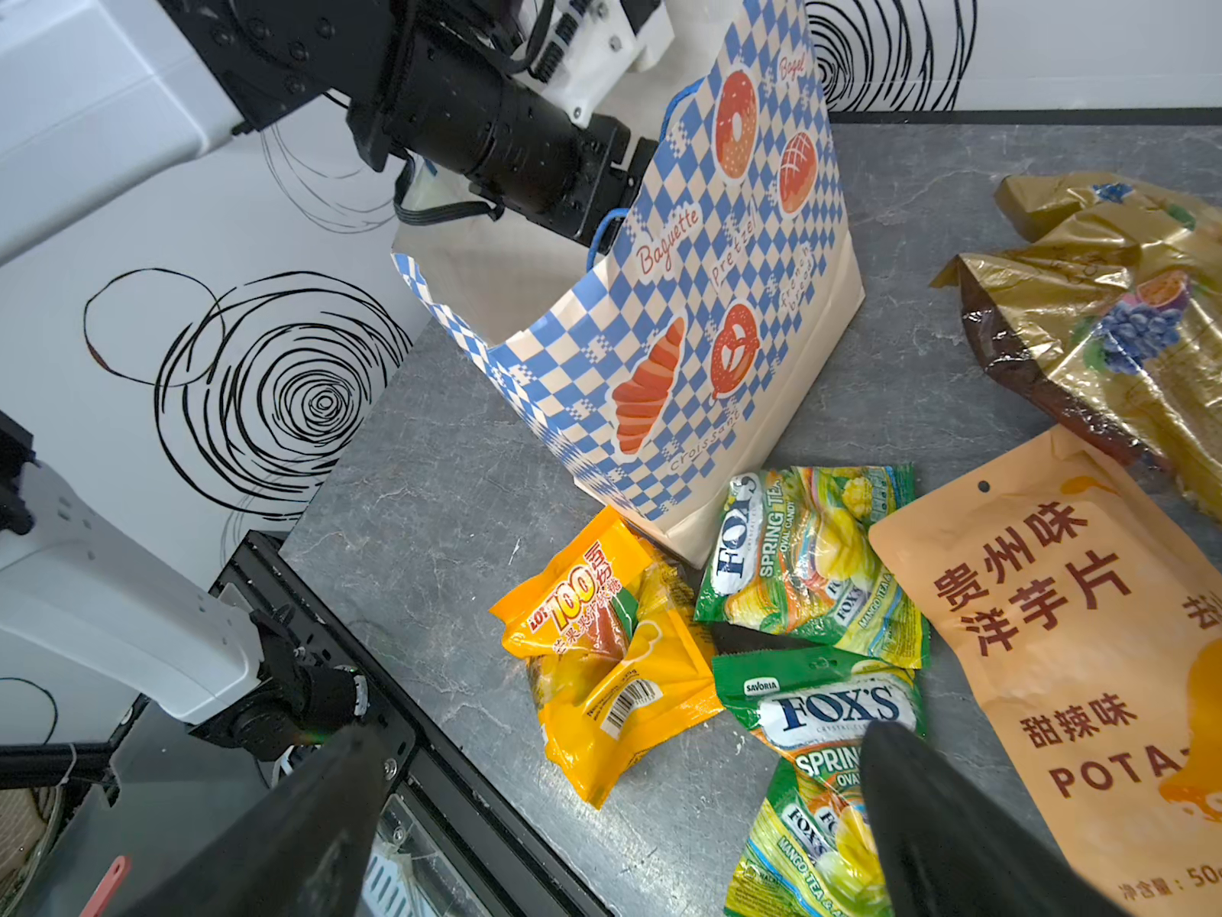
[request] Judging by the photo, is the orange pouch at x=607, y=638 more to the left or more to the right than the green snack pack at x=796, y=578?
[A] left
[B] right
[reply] [A] left
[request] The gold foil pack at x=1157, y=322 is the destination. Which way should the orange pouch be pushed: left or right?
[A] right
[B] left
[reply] [A] right
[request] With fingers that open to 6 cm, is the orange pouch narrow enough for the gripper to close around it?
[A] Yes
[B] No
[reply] [B] No
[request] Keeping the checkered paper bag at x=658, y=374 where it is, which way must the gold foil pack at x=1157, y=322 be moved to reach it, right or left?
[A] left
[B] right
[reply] [A] left
